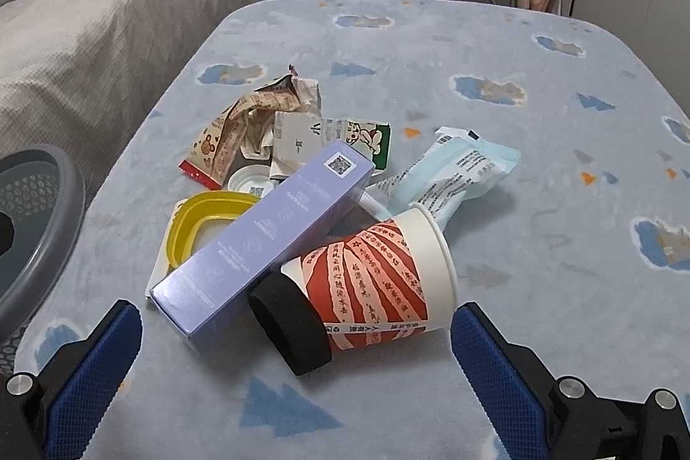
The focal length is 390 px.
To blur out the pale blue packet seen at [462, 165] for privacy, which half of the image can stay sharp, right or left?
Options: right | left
left
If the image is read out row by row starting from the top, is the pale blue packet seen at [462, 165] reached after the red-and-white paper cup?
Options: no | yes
no
